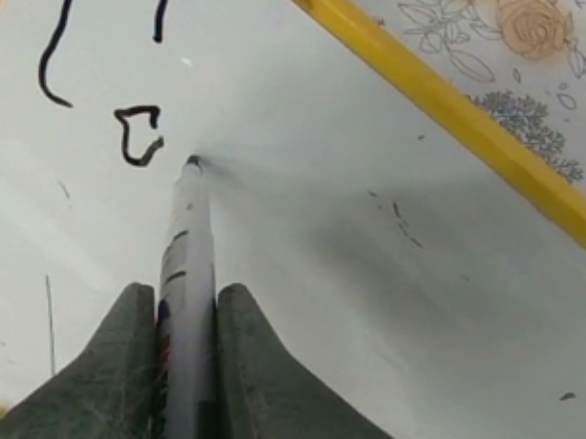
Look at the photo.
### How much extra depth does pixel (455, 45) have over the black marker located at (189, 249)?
20.4 centimeters.

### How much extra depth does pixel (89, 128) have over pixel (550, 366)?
2.7 centimeters.

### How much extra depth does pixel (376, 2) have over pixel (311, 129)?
17.7 centimeters.

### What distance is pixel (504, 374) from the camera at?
18.6 centimeters.

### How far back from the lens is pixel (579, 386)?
17.9 centimeters.

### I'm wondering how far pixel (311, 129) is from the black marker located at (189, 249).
4.3 centimeters.

